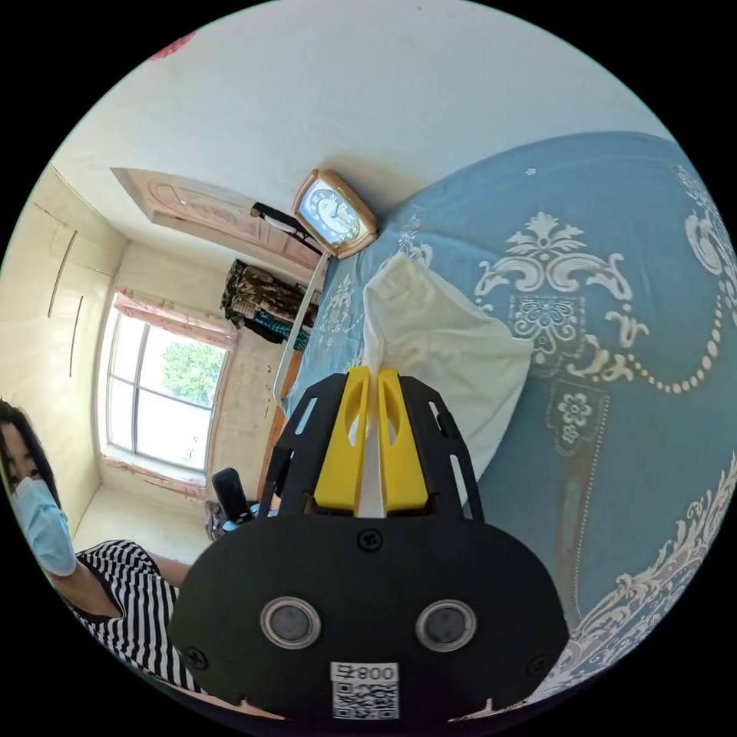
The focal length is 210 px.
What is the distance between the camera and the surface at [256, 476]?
135.7 inches or so.
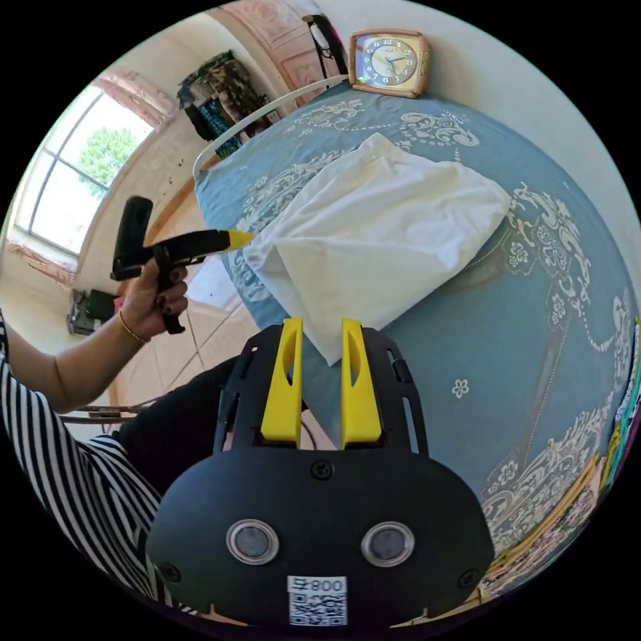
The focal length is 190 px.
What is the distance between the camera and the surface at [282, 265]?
12.2 inches or so.
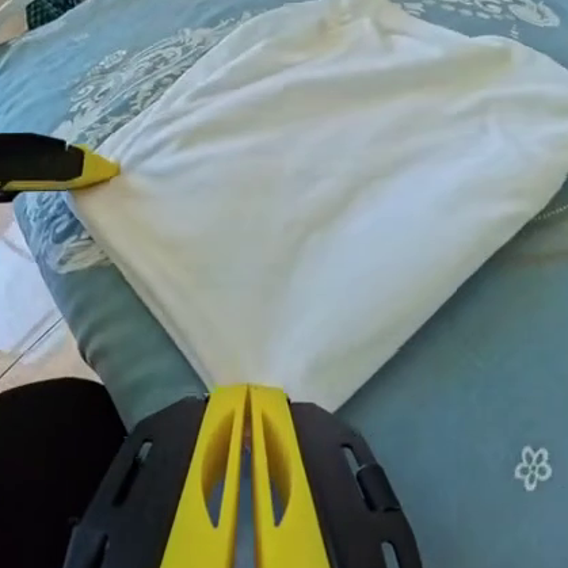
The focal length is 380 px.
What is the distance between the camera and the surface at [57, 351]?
39.4 inches or so.
